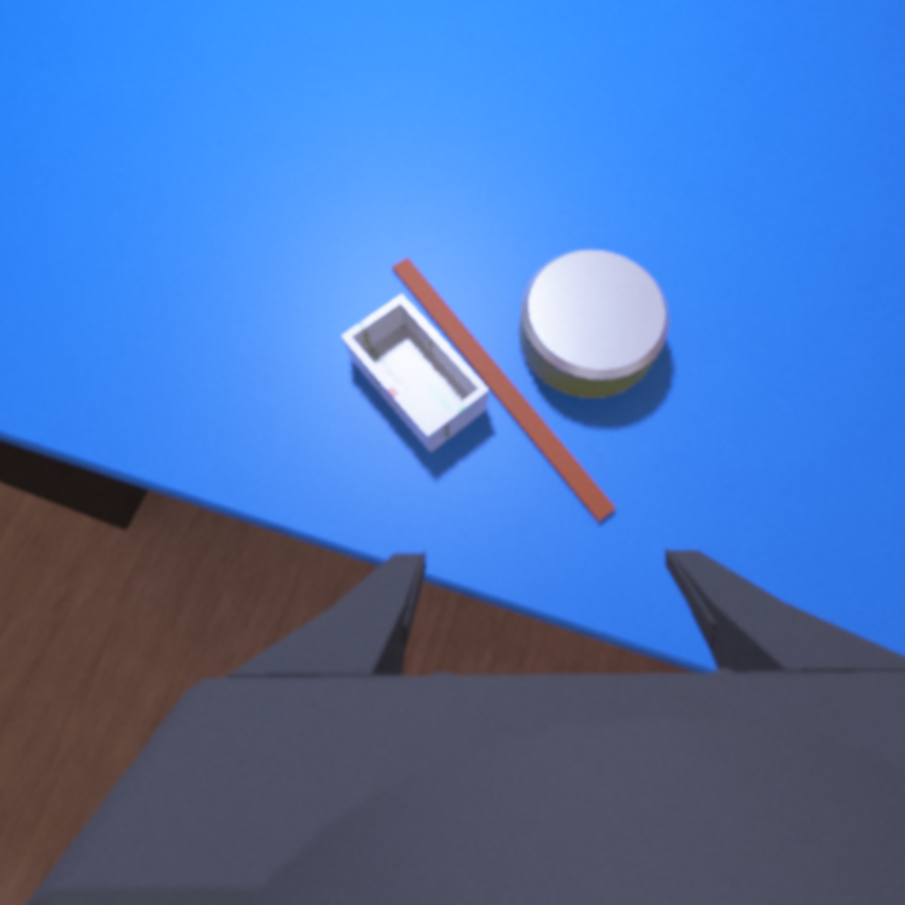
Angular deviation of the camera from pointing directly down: 19 deg
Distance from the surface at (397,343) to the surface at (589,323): 116 mm
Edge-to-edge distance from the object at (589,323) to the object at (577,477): 14 mm
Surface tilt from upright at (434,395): 90 deg
